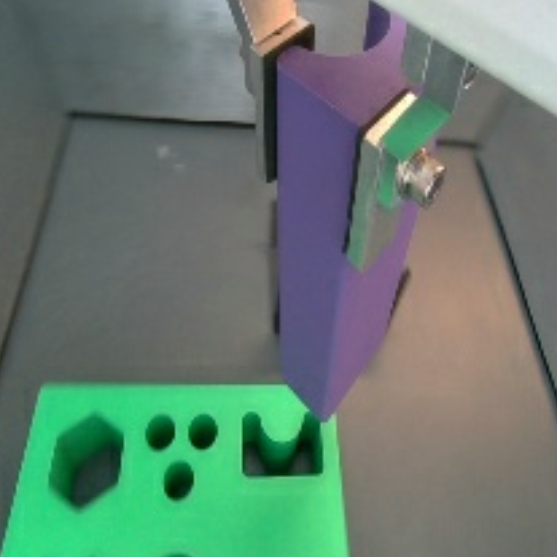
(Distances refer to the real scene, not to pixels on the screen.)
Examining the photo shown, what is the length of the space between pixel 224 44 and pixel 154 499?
1.364 feet

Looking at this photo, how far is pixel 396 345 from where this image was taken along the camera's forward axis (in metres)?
0.431

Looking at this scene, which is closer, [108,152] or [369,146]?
[369,146]

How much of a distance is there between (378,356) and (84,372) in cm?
28.0

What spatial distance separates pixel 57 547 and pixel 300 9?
0.495 m

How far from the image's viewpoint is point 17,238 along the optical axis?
432mm

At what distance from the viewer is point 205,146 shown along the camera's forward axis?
536 mm

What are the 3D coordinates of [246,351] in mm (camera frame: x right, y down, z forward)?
(-31, 53, 414)

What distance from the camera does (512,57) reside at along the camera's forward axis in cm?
6.7

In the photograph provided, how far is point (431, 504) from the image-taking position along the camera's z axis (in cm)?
36.2

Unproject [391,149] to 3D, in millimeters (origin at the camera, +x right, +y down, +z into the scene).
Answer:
(28, -24, 104)

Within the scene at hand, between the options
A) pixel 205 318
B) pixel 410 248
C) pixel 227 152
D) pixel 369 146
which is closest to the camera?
pixel 369 146

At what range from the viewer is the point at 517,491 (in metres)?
0.373

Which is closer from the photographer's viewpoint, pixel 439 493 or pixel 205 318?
pixel 439 493

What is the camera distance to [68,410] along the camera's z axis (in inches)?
12.71

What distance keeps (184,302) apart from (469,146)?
0.427 m

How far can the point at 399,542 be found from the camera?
13.64 inches

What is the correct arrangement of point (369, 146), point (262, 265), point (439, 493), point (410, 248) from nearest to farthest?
point (369, 146) < point (439, 493) < point (262, 265) < point (410, 248)

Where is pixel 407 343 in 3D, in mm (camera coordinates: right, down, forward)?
(135, 51, 434)

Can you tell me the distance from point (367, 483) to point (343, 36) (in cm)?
40.8

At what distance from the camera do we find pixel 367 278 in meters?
0.174

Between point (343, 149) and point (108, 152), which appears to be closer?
point (343, 149)

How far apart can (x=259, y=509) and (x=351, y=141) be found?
0.801ft
